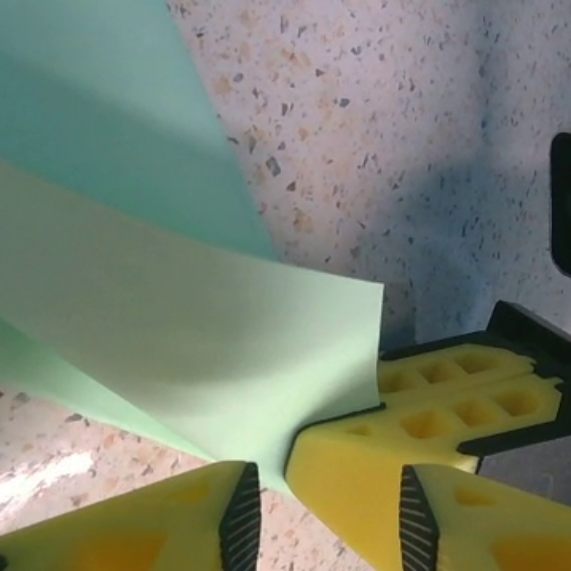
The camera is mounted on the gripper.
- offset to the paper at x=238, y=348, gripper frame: left 1.8 centimeters, up 0.5 centimeters, forward 3.0 centimeters
